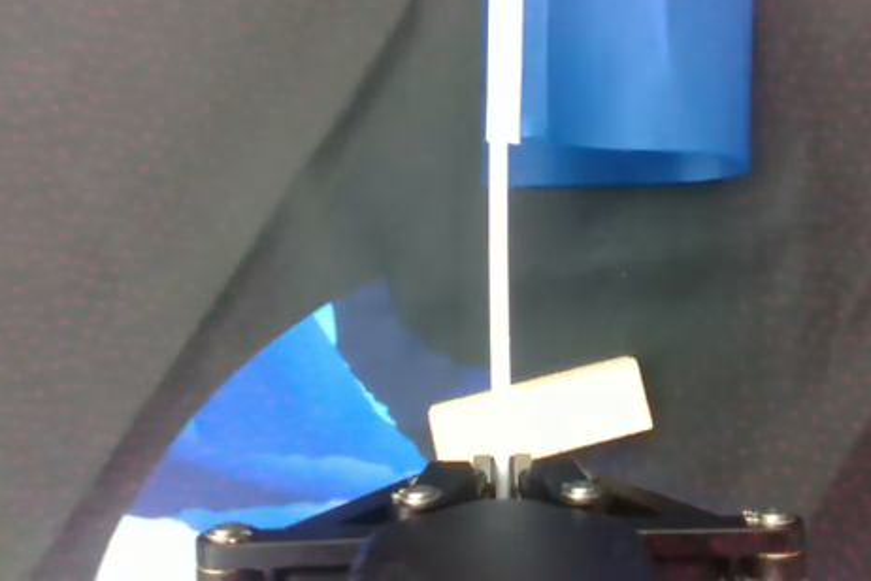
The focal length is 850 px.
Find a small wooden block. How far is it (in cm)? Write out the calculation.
Position in the image: (572, 410)
Edge pixels: (434, 444), (643, 392)
Size in the image = sqrt((643 - 434)^2 + (444 - 392)^2) = 215 px
Actual size ≈ 7.5 cm
Distance from the camera = focal length * actual size / size in the image = 850 * 7.5 / 215 = 29.7 cm
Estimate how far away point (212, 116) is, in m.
0.31
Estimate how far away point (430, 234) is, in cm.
30.8
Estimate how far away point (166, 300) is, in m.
0.30
